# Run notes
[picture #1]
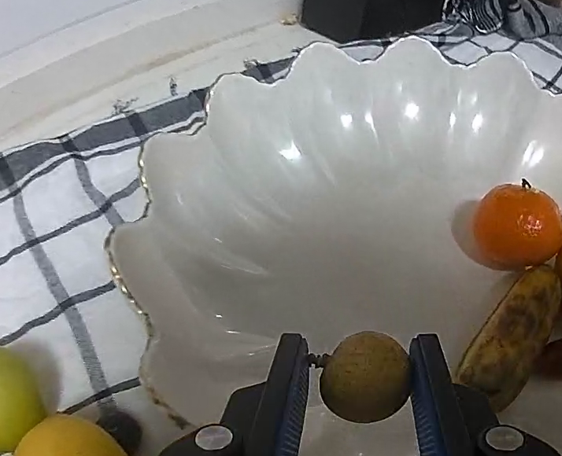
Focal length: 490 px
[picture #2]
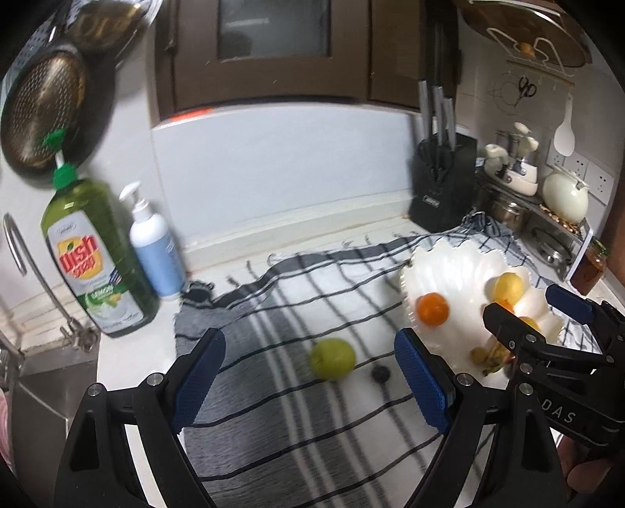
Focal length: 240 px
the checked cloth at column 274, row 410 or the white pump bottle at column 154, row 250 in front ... The checked cloth.
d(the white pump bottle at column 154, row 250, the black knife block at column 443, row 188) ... 538 mm.
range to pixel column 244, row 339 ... 288 mm.
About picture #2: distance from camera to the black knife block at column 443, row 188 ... 435 mm.
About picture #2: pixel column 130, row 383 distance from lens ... 219 mm.
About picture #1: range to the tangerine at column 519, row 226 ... 210 mm.
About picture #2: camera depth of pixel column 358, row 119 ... 372 mm.
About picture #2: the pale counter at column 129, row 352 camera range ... 254 mm.
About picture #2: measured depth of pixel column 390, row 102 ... 439 mm.
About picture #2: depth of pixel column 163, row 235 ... 279 mm.
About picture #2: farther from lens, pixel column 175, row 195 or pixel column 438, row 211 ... Pixel column 438, row 211.
